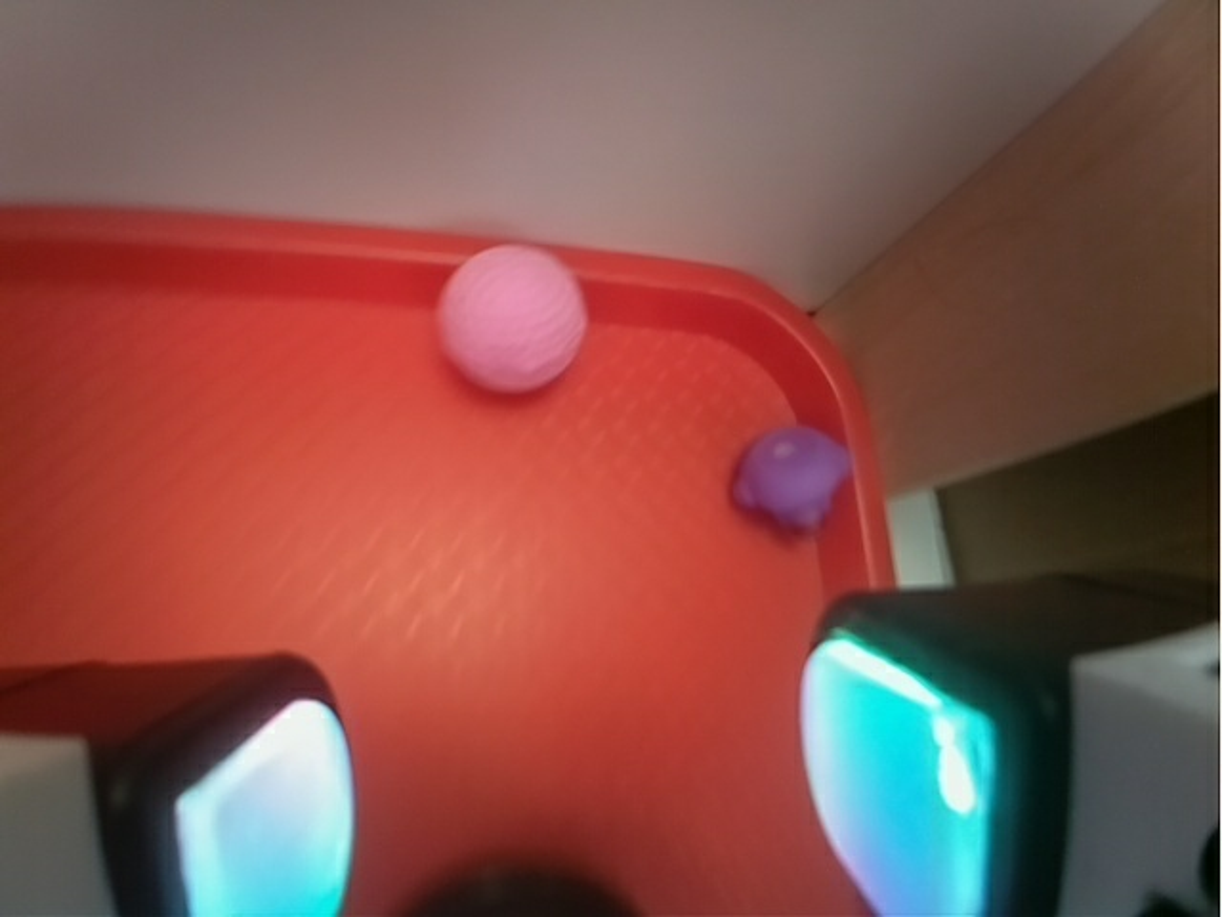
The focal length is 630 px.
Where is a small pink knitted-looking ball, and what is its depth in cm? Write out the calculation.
Pixel: (510, 314)
Edge pixels: (461, 266), (565, 370)
Size in the image = √((565 - 461)² + (370 - 266)²) = 147 px
Actual size ≈ 4.0 cm
Distance from the camera = focal length × actual size / size in the image = 630 × 4.0 / 147 = 17.1 cm
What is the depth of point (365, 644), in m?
0.164
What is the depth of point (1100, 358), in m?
0.136
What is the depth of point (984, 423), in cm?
16.8
